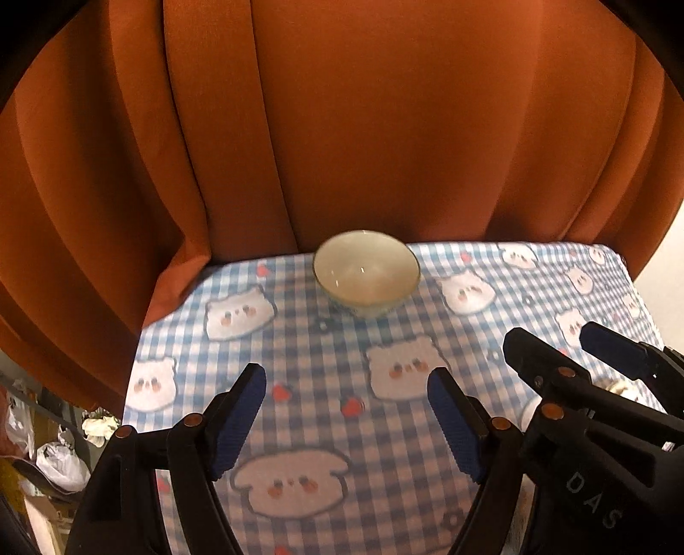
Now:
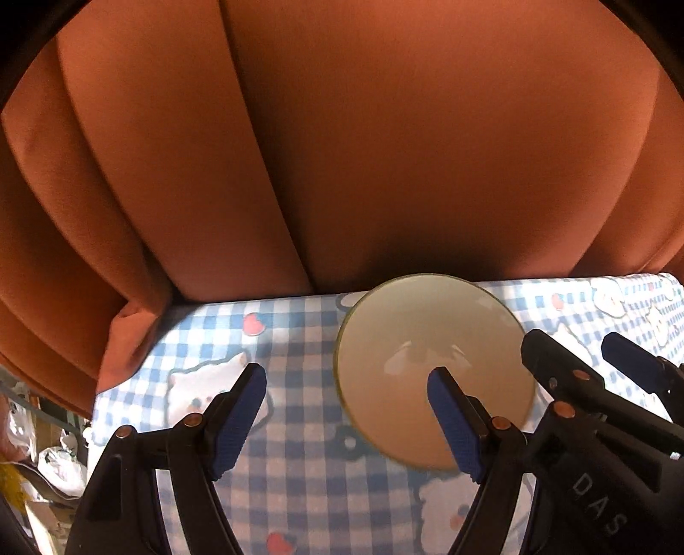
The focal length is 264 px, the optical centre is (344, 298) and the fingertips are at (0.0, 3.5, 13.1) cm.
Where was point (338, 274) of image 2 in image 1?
[313, 233]
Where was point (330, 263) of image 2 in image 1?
[308, 225]
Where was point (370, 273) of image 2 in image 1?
[332, 232]
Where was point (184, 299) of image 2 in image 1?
[214, 260]
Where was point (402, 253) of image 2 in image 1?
[352, 220]
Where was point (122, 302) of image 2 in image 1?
[172, 257]
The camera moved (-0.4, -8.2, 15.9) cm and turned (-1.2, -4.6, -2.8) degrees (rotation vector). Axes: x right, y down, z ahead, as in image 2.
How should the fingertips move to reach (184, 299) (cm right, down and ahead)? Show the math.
Match in image 1: (214, 260)
Lens distortion: too large to triangulate
Depth: about 25.4 cm
Right of the camera: about -17.8 cm
Down from the camera: about 0.2 cm
From the fingertips = (right, down, depth) - fingertips = (-17.8, 0.2, 25.4) - (0.0, 3.5, 13.1) = (-17.8, -3.3, 12.3) cm
Would the fingertips close on that exact spot? no
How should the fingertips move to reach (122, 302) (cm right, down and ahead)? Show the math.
Match in image 1: (172, 257)
Lens distortion: too large to triangulate
Depth: about 19.4 cm
Right of the camera: about -22.3 cm
Down from the camera: about 0.5 cm
From the fingertips = (right, down, depth) - fingertips = (-22.3, 0.5, 19.4) - (0.0, 3.5, 13.1) = (-22.3, -3.0, 6.3) cm
Would the fingertips close on that exact spot? no
